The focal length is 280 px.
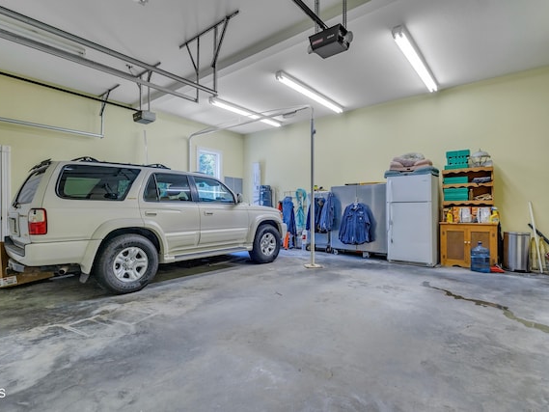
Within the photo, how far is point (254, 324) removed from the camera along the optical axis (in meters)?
2.66

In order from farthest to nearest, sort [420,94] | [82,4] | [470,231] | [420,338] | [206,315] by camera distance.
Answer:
[420,94] > [470,231] > [82,4] > [206,315] > [420,338]

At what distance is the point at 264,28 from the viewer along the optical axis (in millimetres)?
4166

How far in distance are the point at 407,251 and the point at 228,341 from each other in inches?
185

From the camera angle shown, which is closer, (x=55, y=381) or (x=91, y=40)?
(x=55, y=381)

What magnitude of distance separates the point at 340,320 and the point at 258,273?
86.5 inches

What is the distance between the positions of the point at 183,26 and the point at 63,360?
429 centimetres

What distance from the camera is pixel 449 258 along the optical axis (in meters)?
5.73

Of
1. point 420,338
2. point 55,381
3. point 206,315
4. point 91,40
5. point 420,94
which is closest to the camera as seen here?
point 55,381

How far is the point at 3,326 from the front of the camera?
8.35 feet

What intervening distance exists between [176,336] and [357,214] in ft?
16.7

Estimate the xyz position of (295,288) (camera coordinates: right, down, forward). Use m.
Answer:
(0.29, 1.14, 3.86)

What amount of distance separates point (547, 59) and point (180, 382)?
730 centimetres

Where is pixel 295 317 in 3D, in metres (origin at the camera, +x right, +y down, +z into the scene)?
(0.21, 1.13, 2.84)

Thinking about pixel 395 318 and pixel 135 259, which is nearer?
pixel 395 318

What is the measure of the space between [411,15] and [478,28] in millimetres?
1109

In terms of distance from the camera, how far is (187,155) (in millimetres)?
7927

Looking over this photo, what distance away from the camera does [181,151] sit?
7.79 metres

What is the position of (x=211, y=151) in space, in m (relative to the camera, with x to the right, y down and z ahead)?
(-1.96, -1.68, 8.63)

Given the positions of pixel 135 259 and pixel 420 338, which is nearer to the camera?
pixel 420 338

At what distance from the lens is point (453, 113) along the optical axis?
6.17m

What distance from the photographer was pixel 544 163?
17.5ft

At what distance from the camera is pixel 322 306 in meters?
3.18
